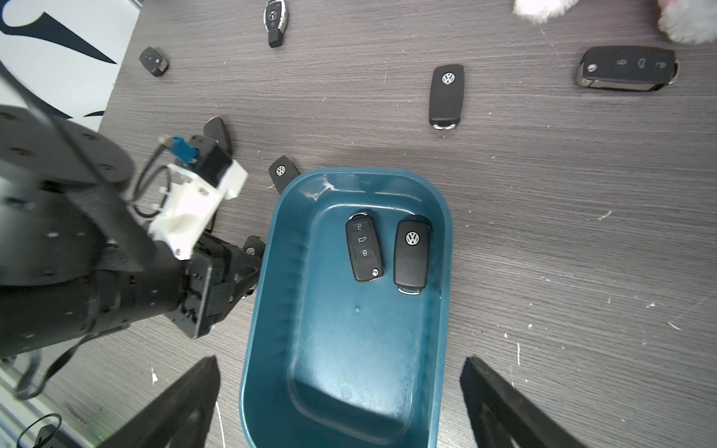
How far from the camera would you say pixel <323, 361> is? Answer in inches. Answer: 10.7 inches
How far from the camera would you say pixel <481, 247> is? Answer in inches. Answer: 9.8 inches
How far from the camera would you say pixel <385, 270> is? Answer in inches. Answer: 10.5 inches
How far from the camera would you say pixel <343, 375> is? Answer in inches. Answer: 10.4 inches
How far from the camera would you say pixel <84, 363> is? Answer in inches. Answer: 15.4 inches
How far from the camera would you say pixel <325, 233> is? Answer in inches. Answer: 11.7 inches
